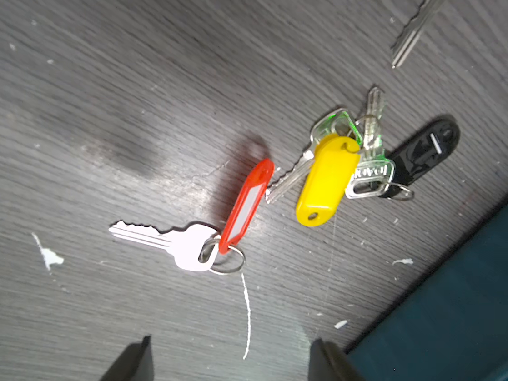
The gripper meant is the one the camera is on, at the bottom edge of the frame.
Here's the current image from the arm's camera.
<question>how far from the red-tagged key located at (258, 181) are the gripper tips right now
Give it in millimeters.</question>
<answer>roughly 69 millimeters</answer>
